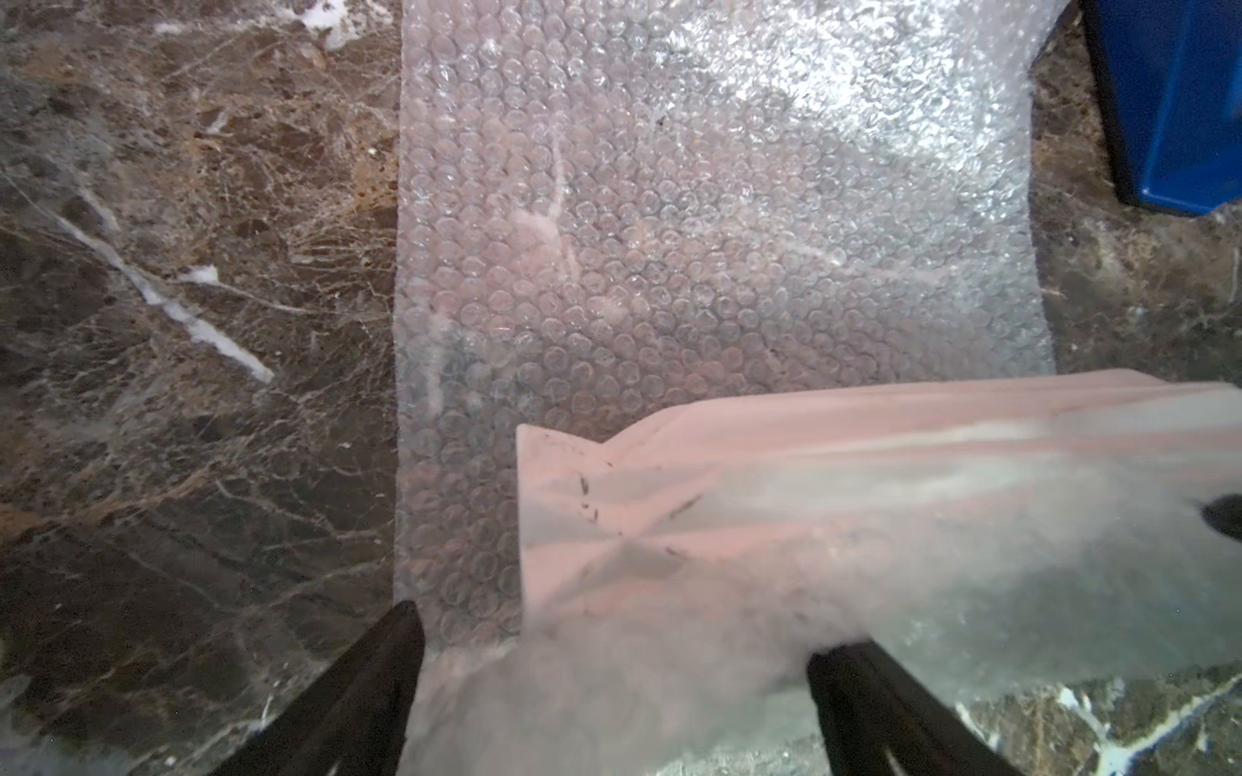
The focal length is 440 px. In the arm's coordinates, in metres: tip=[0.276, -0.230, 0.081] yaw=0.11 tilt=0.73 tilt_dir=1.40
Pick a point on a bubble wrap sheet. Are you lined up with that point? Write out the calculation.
Bubble wrap sheet: pixel (713, 198)
Going straight down, the gripper lands at: (566, 567)
Offset right in the picture ≈ 0.061 m
Offset up in the picture ≈ 0.144 m
Picture right, in the arm's axes = (cos(yaw), sin(yaw)) = (cos(0.11), sin(0.11)) = (0.994, 0.110)
Picture up, in the arm's axes = (-sin(yaw), cos(yaw)) = (-0.110, 0.994)
Move = offset right × picture right + offset up × picture up = 0.061 × (0.994, 0.110) + 0.144 × (-0.110, 0.994) = (0.045, 0.150) m
New position = tip + move = (0.276, -0.230) + (0.045, 0.150) = (0.321, -0.080) m
Distance to move = √(0.045² + 0.150²) = 0.157 m
Lined up (within 0.02 m)? 0.157 ≥ 0.02, so no
